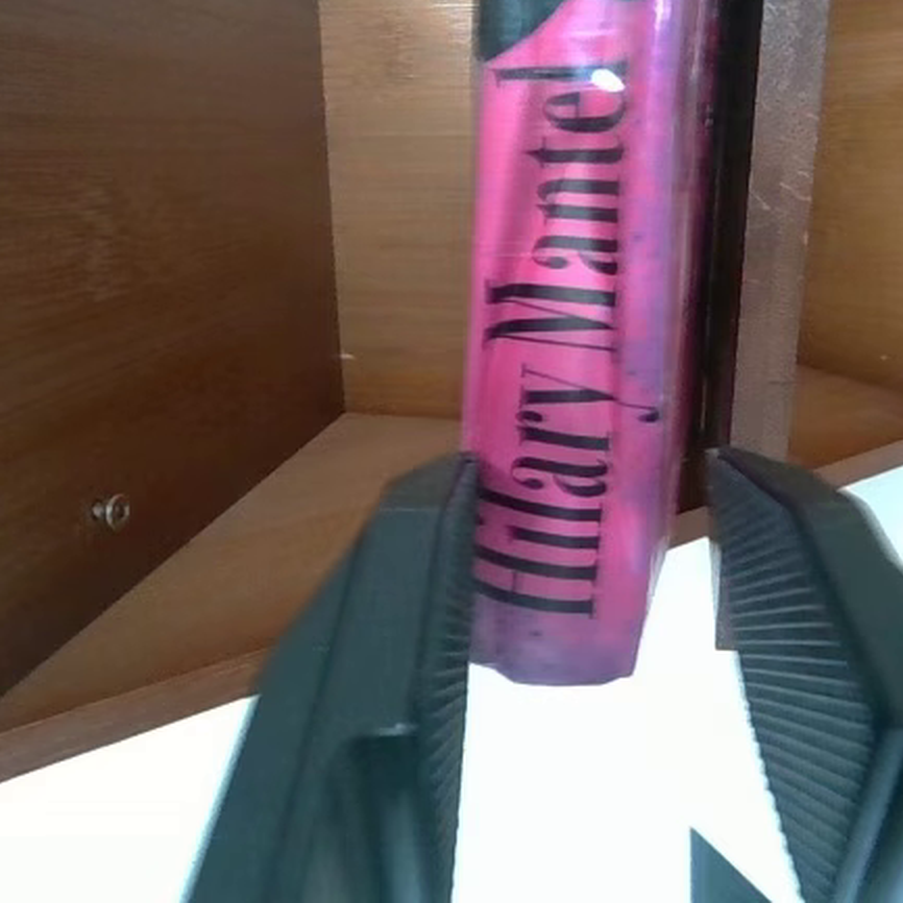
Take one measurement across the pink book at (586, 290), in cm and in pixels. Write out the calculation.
Physical size ≈ 2.6 cm
Opposite edges: (473, 286), (690, 295)
Size in the image = √((690 − 473)² + (295 − 286)²) = 217 px
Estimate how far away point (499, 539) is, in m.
0.099
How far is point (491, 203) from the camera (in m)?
0.092
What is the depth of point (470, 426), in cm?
10.1
